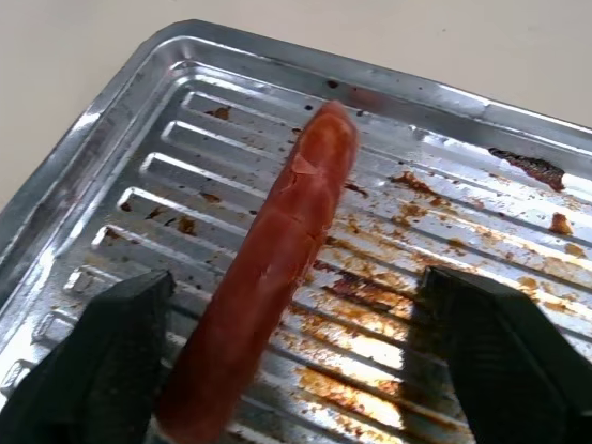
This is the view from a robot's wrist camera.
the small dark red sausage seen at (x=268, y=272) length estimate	3.7 inches
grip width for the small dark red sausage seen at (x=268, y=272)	0.7 inches
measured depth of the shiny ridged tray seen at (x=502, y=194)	4.9 inches
